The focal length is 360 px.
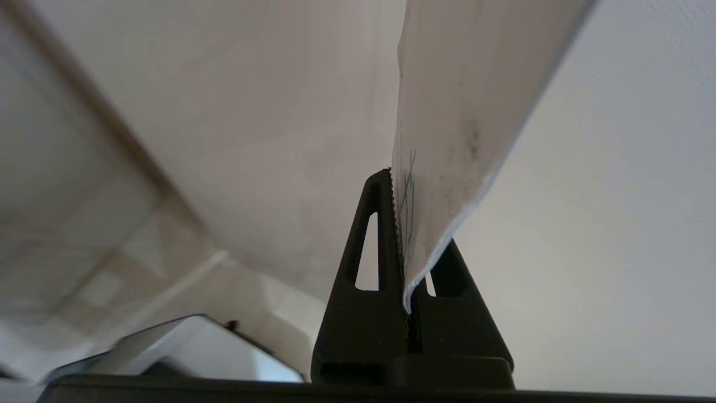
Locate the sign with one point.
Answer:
(447, 139)

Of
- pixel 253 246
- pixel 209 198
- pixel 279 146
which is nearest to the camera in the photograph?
pixel 279 146

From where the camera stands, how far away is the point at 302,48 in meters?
0.24

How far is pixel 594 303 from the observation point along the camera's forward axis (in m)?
0.36

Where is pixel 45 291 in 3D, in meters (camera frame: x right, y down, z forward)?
(-0.749, 0.215, 0.858)

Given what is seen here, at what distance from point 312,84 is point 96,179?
82.8 cm

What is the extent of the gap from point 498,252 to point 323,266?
37.6 cm

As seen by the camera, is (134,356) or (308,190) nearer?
(308,190)

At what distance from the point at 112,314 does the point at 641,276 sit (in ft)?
3.67

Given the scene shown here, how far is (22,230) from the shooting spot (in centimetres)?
74.3

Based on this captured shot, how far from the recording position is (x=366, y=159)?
1.027 ft

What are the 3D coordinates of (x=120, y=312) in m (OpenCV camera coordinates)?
(-0.627, 0.290, 0.946)

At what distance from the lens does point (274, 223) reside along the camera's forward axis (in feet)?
1.88

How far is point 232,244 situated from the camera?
0.85 metres

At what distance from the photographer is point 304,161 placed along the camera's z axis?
1.183 feet

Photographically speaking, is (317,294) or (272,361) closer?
(272,361)

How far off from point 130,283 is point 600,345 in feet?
3.49

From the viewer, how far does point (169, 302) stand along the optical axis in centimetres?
95.4
